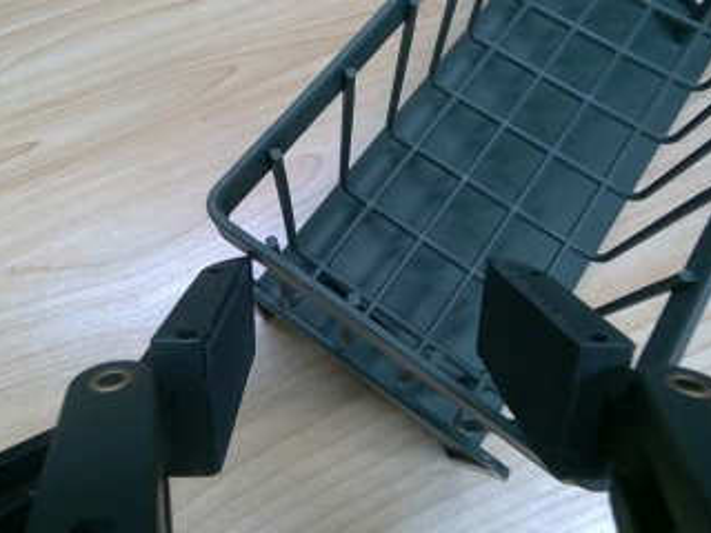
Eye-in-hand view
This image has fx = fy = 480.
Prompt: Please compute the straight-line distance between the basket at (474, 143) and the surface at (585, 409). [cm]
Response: ~14.9 centimeters.

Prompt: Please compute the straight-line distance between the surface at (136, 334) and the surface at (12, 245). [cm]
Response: ~7.0 centimeters.

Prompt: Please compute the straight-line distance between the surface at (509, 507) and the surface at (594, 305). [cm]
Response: ~8.7 centimeters.

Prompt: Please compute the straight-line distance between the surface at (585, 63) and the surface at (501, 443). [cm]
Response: ~17.0 centimeters.

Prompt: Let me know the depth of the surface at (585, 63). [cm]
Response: ~22.4 centimeters.

